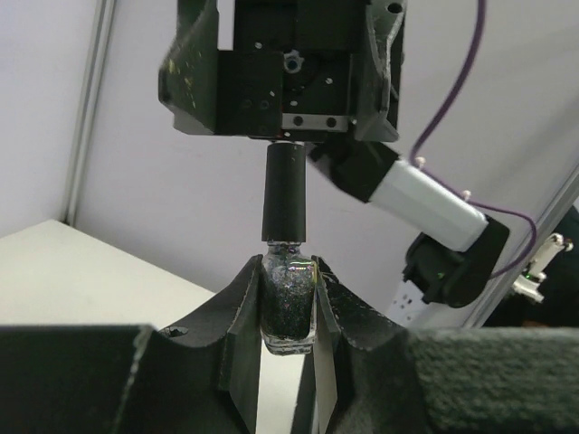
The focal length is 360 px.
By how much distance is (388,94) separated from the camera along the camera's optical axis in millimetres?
144

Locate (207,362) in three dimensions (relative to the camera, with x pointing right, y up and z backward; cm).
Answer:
(-1.3, -2.2, -5.5)

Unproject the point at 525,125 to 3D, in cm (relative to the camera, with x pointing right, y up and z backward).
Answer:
(45.6, 19.0, -68.5)

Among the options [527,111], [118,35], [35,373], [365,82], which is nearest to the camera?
[35,373]

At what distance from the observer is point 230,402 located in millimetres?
73

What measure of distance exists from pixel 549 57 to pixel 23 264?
1.078 meters

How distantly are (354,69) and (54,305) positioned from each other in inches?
26.79

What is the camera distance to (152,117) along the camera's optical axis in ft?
2.649

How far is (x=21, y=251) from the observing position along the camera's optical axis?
2.373 feet

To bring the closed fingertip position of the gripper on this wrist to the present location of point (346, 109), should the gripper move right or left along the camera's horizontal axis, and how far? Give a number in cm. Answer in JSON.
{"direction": "right", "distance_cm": 3.6}

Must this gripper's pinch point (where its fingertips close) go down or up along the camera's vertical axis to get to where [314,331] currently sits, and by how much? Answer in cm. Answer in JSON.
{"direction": "down", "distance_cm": 1.9}

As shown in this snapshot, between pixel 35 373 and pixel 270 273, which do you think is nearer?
pixel 35 373

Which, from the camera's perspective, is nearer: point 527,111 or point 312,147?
point 312,147

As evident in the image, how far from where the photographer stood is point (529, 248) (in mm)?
741

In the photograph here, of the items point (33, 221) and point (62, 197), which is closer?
point (33, 221)

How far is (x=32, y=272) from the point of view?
686 mm

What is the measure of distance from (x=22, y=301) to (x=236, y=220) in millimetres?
442

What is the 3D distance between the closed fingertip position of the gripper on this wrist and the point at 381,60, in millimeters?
97

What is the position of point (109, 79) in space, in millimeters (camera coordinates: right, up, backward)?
(-410, 323, -793)

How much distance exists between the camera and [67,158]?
833mm

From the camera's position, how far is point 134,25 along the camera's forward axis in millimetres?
748

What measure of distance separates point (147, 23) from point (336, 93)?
2.316ft

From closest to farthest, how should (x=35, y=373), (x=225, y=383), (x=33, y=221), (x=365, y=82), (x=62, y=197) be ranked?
1. (x=35, y=373)
2. (x=225, y=383)
3. (x=365, y=82)
4. (x=33, y=221)
5. (x=62, y=197)

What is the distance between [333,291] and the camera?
0.104 meters

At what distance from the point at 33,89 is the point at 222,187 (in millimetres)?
405

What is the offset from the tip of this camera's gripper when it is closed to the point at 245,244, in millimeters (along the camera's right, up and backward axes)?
(-111, -37, -722)

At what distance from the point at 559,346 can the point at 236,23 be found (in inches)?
9.28
